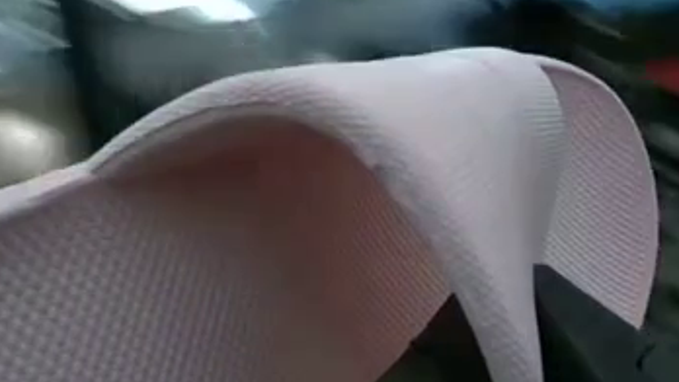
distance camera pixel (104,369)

~12.1 cm

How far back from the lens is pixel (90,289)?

~12.0 cm

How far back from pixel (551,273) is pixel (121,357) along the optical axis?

~2.6 cm

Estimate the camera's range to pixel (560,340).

~7.4 cm

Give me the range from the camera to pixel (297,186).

~13.0 cm

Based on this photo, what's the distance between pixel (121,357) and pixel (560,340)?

~8.2 cm

